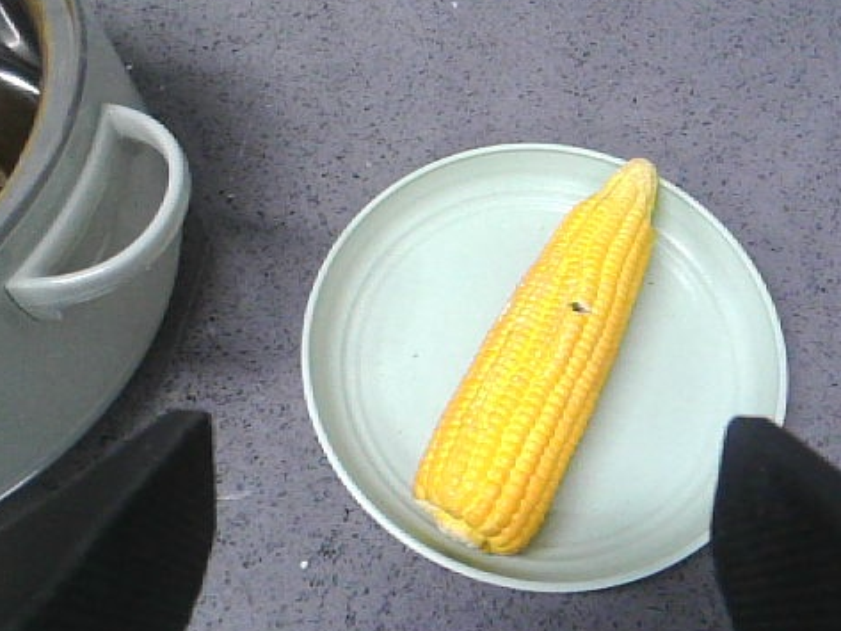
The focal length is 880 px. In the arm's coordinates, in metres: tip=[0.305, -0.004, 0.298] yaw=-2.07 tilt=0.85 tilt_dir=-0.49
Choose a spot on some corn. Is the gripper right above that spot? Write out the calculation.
Corn: at (514, 420)
Going straight down, the gripper lands at: (463, 629)
Error right in the image: about 0.017 m
Error up in the image: about 0.065 m
Image right, in the arm's axes = (cos(yaw), sin(yaw)) = (cos(-2.07), sin(-2.07)) = (-0.479, -0.878)
Image up, in the arm's axes = (-sin(yaw), cos(yaw)) = (0.878, -0.479)
Move = error right * image right + error up * image up = 0.017 * (-0.479, -0.878) + 0.065 * (0.878, -0.479) = (0.049, -0.046) m
New position = tip + move = (0.305, -0.004) + (0.049, -0.046) = (0.354, -0.050) m
Distance to move = sqrt(0.049^2 + (-0.046)^2) = 0.067 m
Lined up (within 0.02 m)? 0.067 >= 0.02, so no
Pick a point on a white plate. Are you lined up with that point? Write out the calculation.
White plate: at (420, 276)
Going straight down, the gripper lands at: (463, 629)
Error right in the image: about -0.022 m
Error up in the image: about 0.144 m
Image right, in the arm's axes = (cos(yaw), sin(yaw)) = (cos(-2.07), sin(-2.07)) = (-0.479, -0.878)
Image up, in the arm's axes = (-sin(yaw), cos(yaw)) = (0.878, -0.479)
Move = error right * image right + error up * image up = -0.022 * (-0.479, -0.878) + 0.144 * (0.878, -0.479) = (0.137, -0.050) m
New position = tip + move = (0.305, -0.004) + (0.137, -0.050) = (0.442, -0.054) m
Distance to move = sqrt(0.137^2 + (-0.050)^2) = 0.146 m
Lined up (within 0.02 m)? 0.146 >= 0.02, so no
